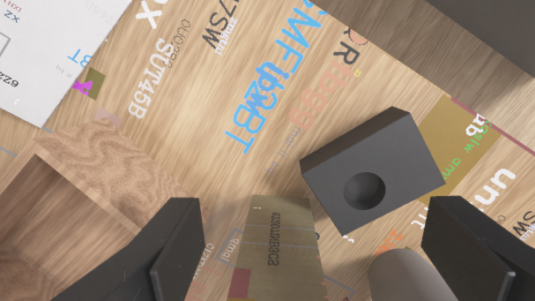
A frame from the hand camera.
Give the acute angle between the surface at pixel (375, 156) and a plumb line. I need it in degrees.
90
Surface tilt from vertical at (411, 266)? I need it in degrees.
9
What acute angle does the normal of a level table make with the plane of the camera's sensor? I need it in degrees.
72
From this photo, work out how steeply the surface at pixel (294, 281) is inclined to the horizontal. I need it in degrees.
90
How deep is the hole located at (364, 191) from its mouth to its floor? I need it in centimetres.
1.1
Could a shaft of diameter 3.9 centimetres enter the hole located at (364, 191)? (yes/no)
no
